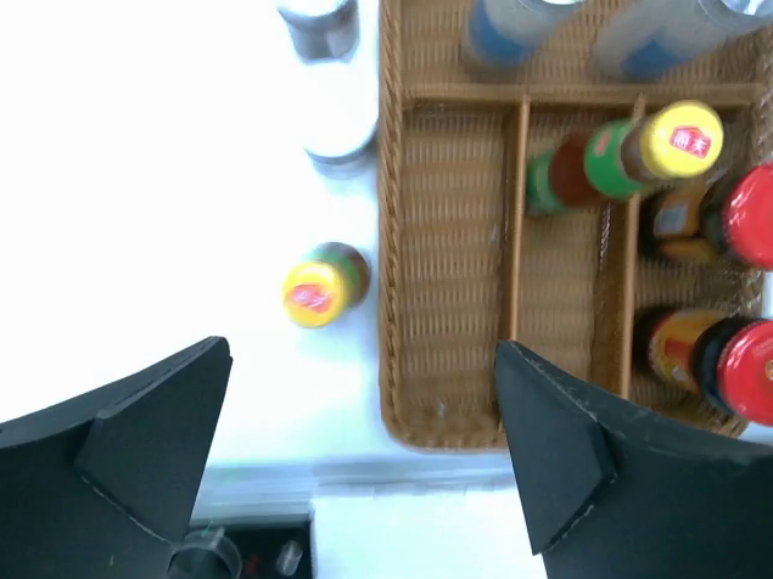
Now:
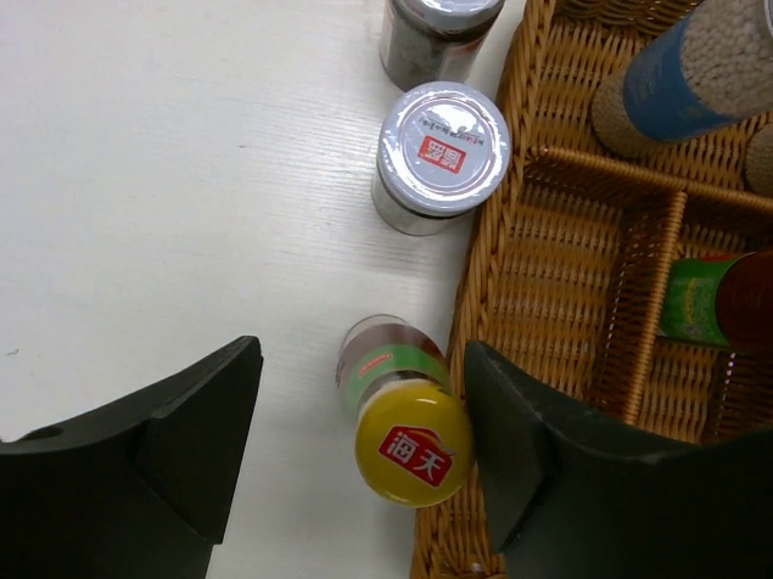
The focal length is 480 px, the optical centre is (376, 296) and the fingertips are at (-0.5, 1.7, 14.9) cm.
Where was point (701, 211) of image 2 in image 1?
[555, 109]
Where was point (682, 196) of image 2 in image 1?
[525, 106]
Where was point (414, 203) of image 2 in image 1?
[328, 157]
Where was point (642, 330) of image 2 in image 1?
[513, 213]
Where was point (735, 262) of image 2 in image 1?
[556, 150]
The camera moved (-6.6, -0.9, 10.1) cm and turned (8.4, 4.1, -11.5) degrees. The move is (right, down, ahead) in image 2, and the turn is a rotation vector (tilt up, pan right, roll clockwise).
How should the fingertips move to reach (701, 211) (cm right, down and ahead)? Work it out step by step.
Same point in image 1: (555, 109)
Lens distortion: small
Corrected for the turn = (555, 109) rotated by (-8.4, -4.1, 11.5) degrees = (535, 222)
Parallax in x = 535 − 701 = -166 px
Pixels from centre = 535 − 376 = 159 px
Depth = (focal length × move right − pixels from centre × move ahead) / parallax = (480 × (-6.6) − 159 × 10.1) / (-166) = (-3168 − 1605.9) / (-166) = -4773.9 / (-166) = 28.8 cm
Right of the camera ≈ 19.8 cm
Down from the camera ≈ -5.2 cm
From the fingertips = (right, down, depth) − fingertips = (19.8, -5.2, 28.8) − (-0.5, 1.7, 14.9) = (20.3, -6.9, 13.9) cm
Between the fingers? no
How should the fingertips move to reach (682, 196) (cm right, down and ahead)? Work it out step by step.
Same point in image 1: (525, 106)
Lens distortion: small
Corrected for the turn = (525, 106) rotated by (-8.4, -4.1, 11.5) degrees = (509, 214)
Parallax in x = 509 − 682 = -173 px
Pixels from centre = 509 − 376 = 133 px
Depth = (focal length × move right − pixels from centre × move ahead) / parallax = (480 × (-6.6) − 133 × 10.1) / (-173) = (-3168 − 1343.3) / (-173) = -4511.3 / (-173) = 26.1 cm
Right of the camera ≈ 16.9 cm
Down from the camera ≈ -5.5 cm
From the fingertips = (right, down, depth) − fingertips = (16.9, -5.5, 26.1) − (-0.5, 1.7, 14.9) = (17.4, -7.2, 11.2) cm
Between the fingers? no
